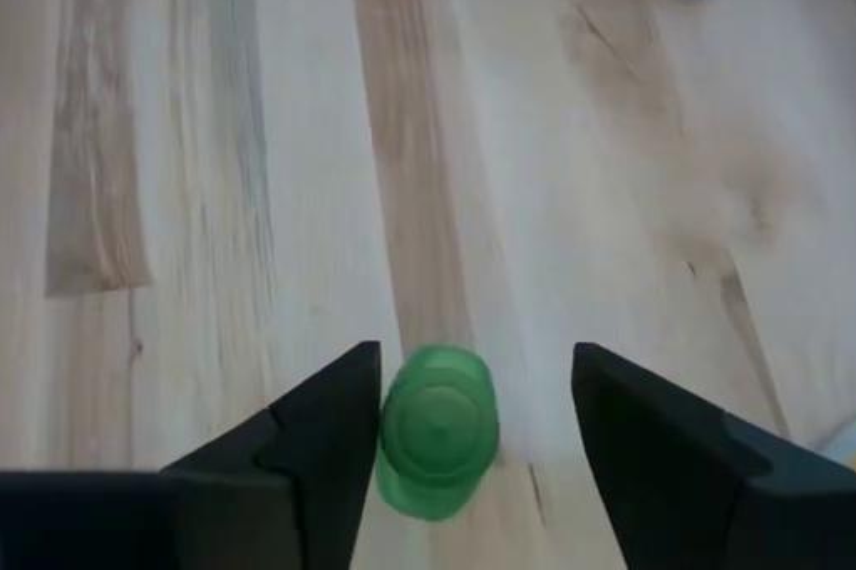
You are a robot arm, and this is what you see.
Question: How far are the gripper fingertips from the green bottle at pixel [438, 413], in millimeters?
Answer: about 15 mm

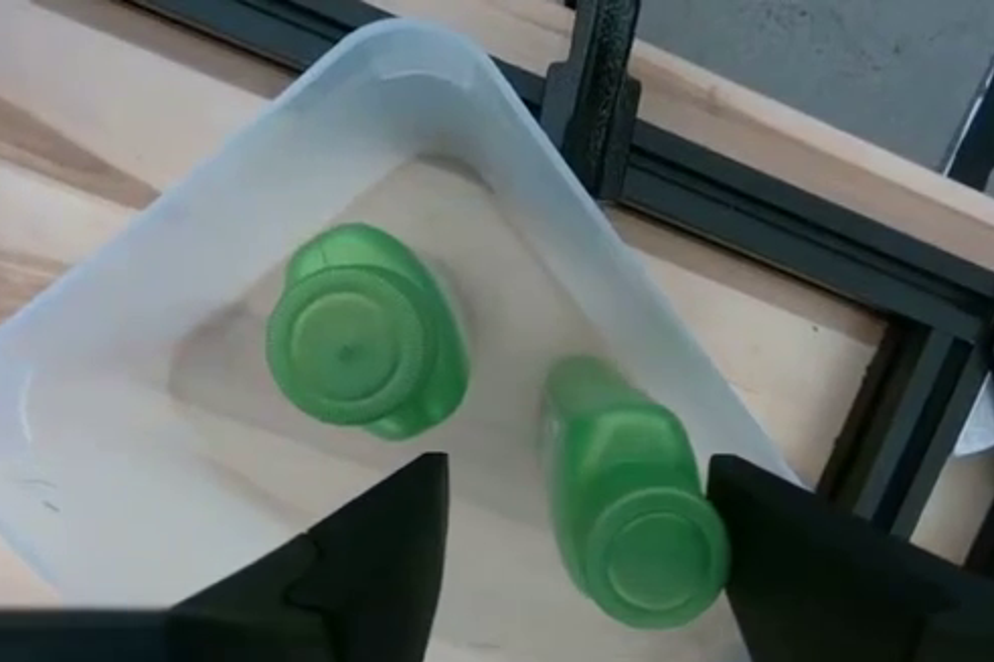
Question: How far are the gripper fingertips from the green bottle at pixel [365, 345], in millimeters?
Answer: about 43 mm

